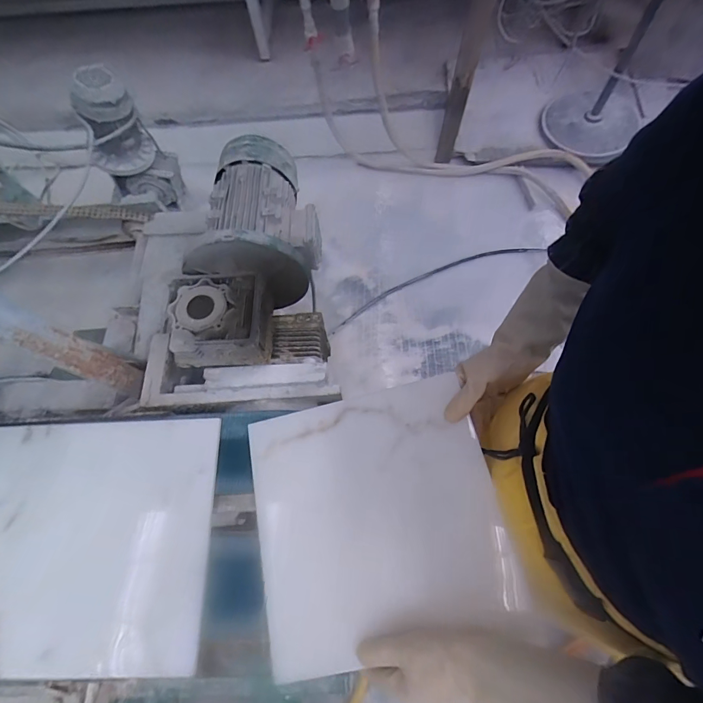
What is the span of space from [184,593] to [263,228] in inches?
20.29

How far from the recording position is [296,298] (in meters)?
0.670

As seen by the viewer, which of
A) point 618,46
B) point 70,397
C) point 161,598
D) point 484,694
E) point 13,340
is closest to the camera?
point 484,694

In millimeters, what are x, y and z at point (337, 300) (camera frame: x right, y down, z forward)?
(-55, -193, 1443)

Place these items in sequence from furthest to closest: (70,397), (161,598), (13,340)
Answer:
1. (70,397)
2. (161,598)
3. (13,340)

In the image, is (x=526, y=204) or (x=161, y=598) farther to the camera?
(x=526, y=204)

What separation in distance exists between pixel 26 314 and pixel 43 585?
351 mm

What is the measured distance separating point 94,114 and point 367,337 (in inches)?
40.00

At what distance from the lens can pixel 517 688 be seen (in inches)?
12.80

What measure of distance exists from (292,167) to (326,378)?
375 millimetres

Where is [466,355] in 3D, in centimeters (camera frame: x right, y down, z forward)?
(41.5, 1.5, 136.9)

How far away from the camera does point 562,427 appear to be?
1.040 feet

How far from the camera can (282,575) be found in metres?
0.483

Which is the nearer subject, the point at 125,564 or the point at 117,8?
the point at 125,564

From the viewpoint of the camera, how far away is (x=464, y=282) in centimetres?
142.4

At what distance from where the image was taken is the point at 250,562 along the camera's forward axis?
48.8cm

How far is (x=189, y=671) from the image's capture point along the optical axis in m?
0.446

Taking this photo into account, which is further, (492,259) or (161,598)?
(492,259)

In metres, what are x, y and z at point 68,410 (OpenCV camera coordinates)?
(-0.554, 0.116, 0.740)

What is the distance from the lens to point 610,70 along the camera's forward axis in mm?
1505

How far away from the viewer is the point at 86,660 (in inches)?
17.77

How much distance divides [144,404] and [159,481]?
14.3 centimetres

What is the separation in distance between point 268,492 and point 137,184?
1170mm
